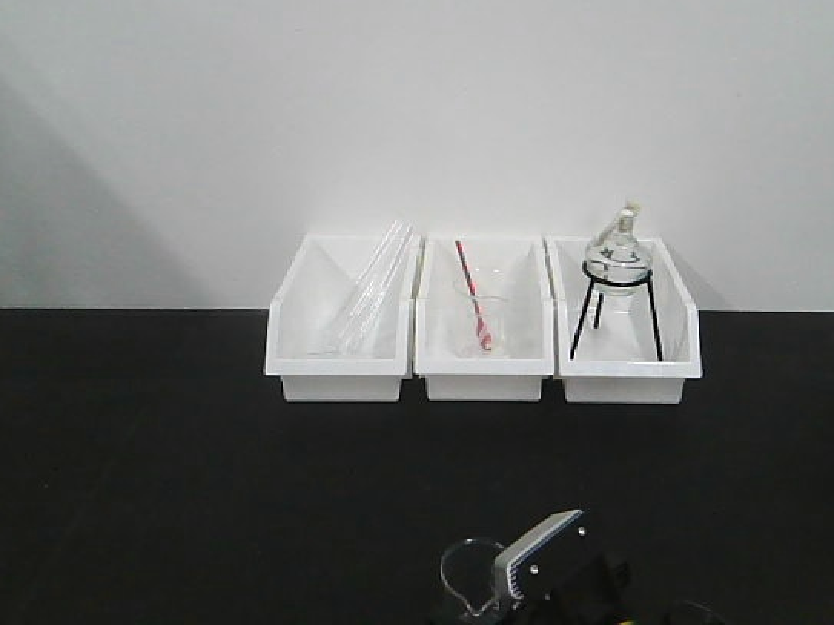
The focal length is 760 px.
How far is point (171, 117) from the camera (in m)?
0.954
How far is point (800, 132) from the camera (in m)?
0.958
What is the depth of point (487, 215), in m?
1.002
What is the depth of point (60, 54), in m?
0.914
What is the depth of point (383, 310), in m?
1.023
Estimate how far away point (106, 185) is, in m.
0.990
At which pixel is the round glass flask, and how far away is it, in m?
(618, 263), 0.915 m
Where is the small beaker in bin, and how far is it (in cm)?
(467, 341), 97.1 cm
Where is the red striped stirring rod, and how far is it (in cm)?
(486, 338), 96.3 cm
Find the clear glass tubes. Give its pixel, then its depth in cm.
(373, 292), 99.5 cm
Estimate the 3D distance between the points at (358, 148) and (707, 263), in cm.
48.9
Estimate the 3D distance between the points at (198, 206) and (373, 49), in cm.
31.6
